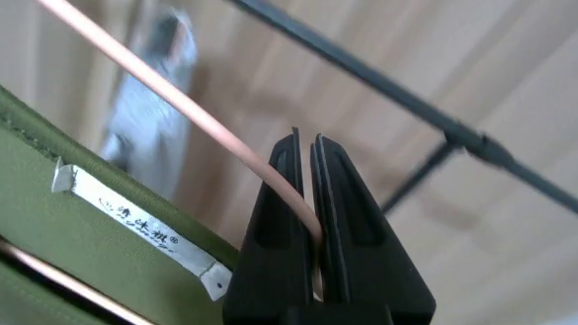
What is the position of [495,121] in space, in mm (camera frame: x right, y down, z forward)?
(407, -80, 640)

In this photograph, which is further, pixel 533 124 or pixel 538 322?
pixel 538 322

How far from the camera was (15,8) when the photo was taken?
0.606 metres

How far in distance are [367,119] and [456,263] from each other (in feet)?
1.826

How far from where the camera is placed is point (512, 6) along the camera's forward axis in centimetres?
50.6

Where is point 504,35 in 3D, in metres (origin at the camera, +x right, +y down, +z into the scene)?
(0.355, -0.210, 0.533)

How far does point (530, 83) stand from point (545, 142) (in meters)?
0.150

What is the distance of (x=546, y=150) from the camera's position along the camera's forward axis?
26.17 inches

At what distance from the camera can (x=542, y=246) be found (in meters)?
0.832

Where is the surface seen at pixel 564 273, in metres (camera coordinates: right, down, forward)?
(0.742, 0.298, 0.877)

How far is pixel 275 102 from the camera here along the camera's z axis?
2.224ft

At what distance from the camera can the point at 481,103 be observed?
618 mm

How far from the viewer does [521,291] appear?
96.5cm

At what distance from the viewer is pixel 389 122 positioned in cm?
67.1

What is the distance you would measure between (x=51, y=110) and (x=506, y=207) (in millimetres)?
1126

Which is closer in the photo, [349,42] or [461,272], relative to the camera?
[349,42]

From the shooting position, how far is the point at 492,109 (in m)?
0.622

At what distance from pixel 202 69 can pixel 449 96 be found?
48.8cm

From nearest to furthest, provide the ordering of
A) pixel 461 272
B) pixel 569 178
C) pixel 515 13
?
pixel 515 13 → pixel 569 178 → pixel 461 272

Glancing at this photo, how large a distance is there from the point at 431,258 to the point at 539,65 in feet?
1.902

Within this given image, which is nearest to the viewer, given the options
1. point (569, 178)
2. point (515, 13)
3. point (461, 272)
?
point (515, 13)

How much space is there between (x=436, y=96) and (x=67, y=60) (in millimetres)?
759
